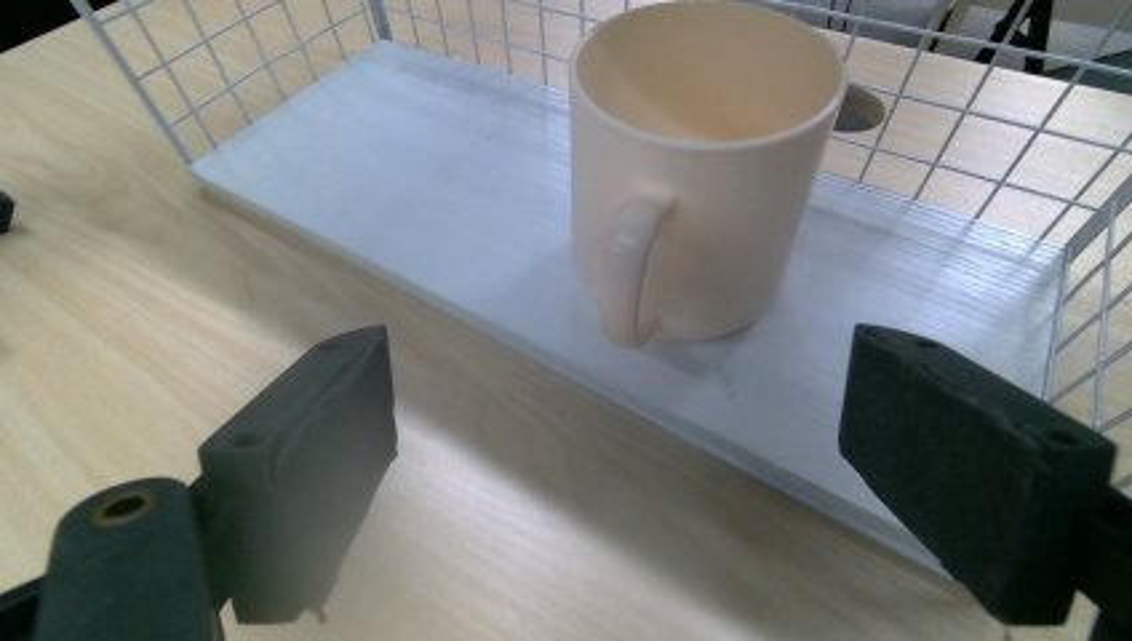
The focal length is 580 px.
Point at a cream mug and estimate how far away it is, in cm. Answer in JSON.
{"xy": [706, 78], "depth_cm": 21.0}
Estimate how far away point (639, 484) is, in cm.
20.4
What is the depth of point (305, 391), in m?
0.076
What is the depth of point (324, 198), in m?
0.285
